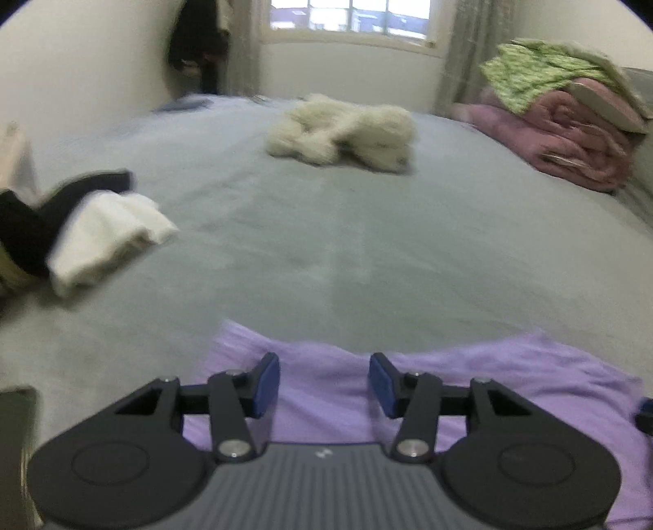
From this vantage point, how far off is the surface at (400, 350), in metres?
about 0.203m

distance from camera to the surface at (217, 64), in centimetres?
about 181.5cm

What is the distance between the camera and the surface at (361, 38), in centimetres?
about 173.5cm

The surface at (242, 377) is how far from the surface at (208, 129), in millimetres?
about 803mm

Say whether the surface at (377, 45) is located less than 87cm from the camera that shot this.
nope

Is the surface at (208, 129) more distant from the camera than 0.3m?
yep

